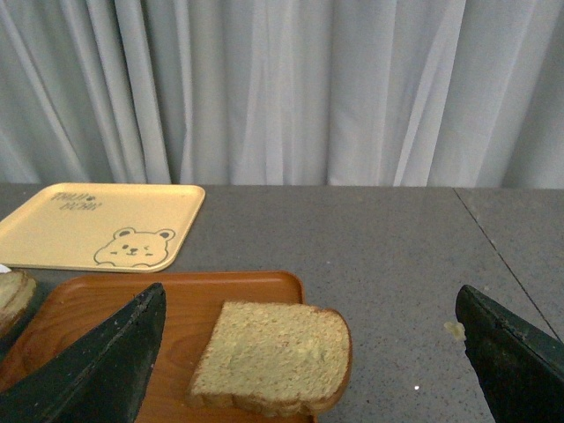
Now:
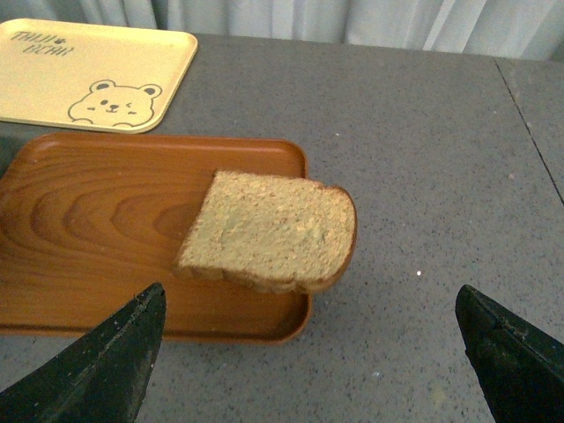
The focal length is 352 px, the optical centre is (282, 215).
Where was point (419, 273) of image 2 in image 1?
[416, 388]
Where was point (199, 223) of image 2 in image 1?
[209, 351]
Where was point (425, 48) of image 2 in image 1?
[394, 184]
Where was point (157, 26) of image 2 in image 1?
[171, 182]
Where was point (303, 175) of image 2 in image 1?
[301, 301]
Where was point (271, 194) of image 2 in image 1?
[273, 320]
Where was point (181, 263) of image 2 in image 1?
[194, 391]
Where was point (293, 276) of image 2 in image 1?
[298, 396]
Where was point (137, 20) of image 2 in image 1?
[155, 178]
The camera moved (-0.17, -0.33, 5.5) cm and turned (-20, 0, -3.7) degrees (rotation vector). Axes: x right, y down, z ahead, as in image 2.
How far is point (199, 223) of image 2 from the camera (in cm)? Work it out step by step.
In image 1: (209, 351)
Lens distortion: small
Without the rotation = (209, 351) rotated by (20, 0, 3.7) degrees = (210, 217)
Parallax in x = 210 - 199 = 11 px
Pixels from centre = 210 - 282 = -72 px
Depth = (focal length · move right - pixels from centre · move ahead) / parallax = (352 · (-0.17) - (-72) · 5.5) / 11 = (-59.84 - (-396)) / 11 = 336.16 / 11 = 30.6 cm
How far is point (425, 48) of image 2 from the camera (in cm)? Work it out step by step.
In image 1: (394, 184)
Lens distortion: small
Without the rotation = (394, 184) rotated by (20, 0, 3.7) degrees = (411, 59)
Parallax in x = 411 - 425 = -14 px
Pixels from centre = 411 - 282 = 129 px
Depth = (focal length · move right - pixels from centre · move ahead) / parallax = (352 · (-0.17) - 129 · 5.5) / (-14) = (-59.84 - 709.5) / (-14) = -769.34 / (-14) = 55.0 cm
